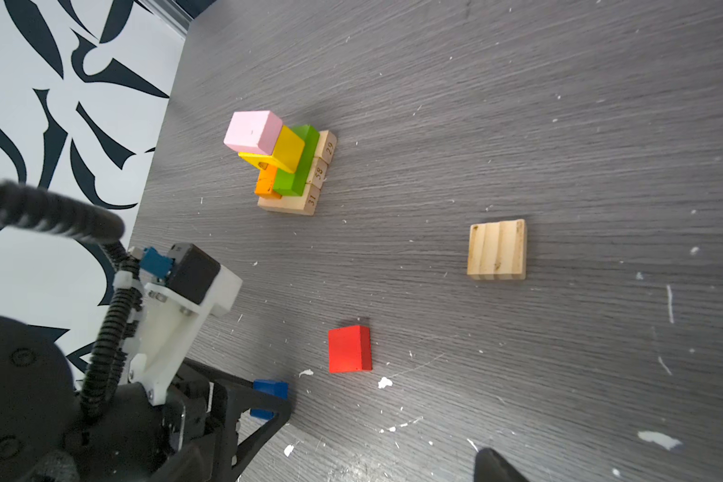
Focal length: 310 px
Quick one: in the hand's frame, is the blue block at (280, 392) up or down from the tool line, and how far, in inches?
The up/down move of the end effector in its own frame that lines it up with the blue block at (280, 392) is 4.5 in down.
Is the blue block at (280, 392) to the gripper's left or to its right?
Horizontally, the blue block at (280, 392) is offset from the gripper to the left.
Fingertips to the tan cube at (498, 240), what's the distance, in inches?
The gap between the jaw tips and the tan cube at (498, 240) is about 5.6 in.
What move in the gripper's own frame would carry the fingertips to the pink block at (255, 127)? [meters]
In the gripper's own frame, the offset from the fingertips to the pink block at (255, 127) is 0.065 m left, 0.077 m up and 0.219 m forward.
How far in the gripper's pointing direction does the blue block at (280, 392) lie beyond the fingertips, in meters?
Ignoring sideways offset, the blue block at (280, 392) is ahead of the fingertips along the approach axis by 0.141 m.
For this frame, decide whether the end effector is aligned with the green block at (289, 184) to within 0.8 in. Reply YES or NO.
NO.
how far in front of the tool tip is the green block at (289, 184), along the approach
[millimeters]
The forward offset of the green block at (289, 184) from the gripper's fingertips along the approach axis is 231 mm.
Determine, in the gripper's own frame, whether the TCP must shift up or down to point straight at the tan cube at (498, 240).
In gripper coordinates, pointing straight at the tan cube at (498, 240) requires the gripper to move up.
